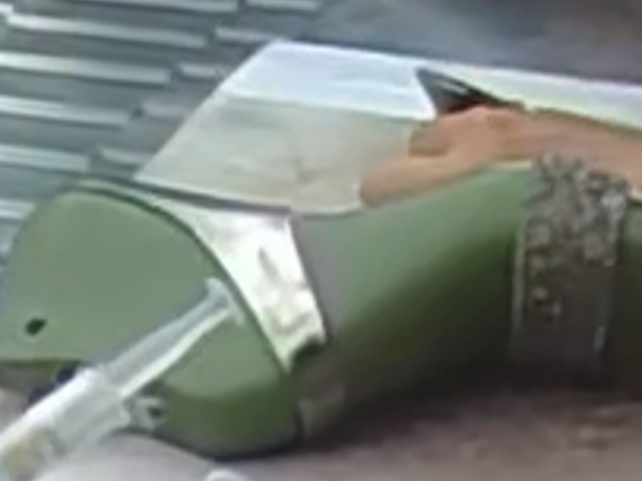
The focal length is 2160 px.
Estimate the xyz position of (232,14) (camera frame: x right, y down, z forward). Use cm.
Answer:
(-5.2, -13.2, 125.3)

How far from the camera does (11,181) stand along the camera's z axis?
1048 mm

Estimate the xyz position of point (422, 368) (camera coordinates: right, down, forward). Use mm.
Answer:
(33, 41, 704)

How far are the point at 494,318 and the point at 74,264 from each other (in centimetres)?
13.8

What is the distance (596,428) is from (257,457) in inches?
4.70

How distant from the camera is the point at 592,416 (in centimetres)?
73.3

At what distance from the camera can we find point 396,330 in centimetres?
69.5

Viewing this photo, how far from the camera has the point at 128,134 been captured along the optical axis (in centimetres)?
109.1

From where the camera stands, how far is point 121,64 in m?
1.196

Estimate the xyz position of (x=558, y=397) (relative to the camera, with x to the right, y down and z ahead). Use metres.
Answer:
(0.079, 0.052, 0.732)

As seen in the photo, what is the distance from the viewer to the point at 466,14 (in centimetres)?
113.5

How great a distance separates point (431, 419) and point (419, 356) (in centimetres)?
2.4

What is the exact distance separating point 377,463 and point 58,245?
0.127 meters

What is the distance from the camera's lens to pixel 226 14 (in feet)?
4.120

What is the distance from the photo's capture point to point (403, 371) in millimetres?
702

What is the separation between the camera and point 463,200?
0.707m
